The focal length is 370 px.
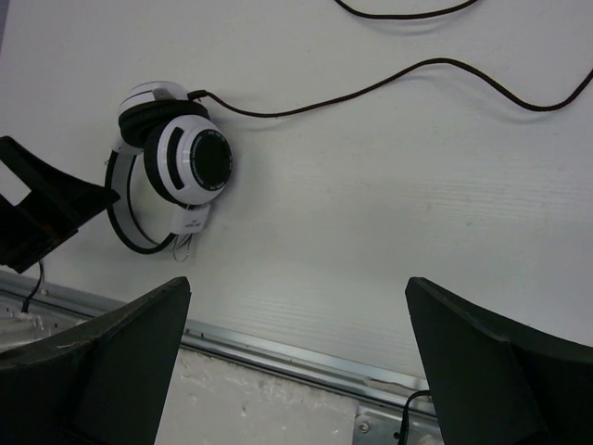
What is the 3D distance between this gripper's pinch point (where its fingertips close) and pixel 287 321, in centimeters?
25.8

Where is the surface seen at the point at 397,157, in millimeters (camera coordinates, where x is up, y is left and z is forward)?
(68, -96, 365)

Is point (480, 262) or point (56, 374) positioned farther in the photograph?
point (480, 262)

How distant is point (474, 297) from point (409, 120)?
7.12 inches

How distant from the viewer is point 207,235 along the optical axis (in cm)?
44.6

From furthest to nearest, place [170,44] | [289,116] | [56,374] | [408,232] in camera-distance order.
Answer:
[170,44], [289,116], [408,232], [56,374]

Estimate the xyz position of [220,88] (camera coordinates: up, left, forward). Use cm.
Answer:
(17.3, 10.2, 46.2)

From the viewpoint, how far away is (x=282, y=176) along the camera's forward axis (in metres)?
0.414

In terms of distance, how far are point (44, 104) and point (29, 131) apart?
0.181 feet

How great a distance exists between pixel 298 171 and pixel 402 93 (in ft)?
0.444

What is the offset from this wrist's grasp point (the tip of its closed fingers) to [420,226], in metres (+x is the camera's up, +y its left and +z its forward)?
(0.022, -0.116, 0.201)

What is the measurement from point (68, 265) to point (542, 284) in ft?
1.974

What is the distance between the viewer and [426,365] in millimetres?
127

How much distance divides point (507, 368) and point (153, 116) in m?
0.389

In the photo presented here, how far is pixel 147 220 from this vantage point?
0.487 m

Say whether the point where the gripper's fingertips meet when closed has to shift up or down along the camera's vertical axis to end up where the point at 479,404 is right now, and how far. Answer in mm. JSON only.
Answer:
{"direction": "down", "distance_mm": 21}

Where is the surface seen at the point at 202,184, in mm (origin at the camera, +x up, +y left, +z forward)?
(42, 102, 379)

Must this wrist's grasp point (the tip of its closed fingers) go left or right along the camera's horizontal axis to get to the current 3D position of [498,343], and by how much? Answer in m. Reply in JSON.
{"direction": "right", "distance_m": 0.046}

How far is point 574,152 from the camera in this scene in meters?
0.307

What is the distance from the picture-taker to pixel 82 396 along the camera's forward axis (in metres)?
0.076

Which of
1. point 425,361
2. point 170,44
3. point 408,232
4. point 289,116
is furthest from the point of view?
point 170,44

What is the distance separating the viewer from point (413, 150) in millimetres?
360

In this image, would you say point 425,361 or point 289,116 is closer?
point 425,361

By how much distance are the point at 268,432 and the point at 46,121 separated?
23.21 inches

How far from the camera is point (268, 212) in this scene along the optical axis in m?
0.416

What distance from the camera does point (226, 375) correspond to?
0.411 meters
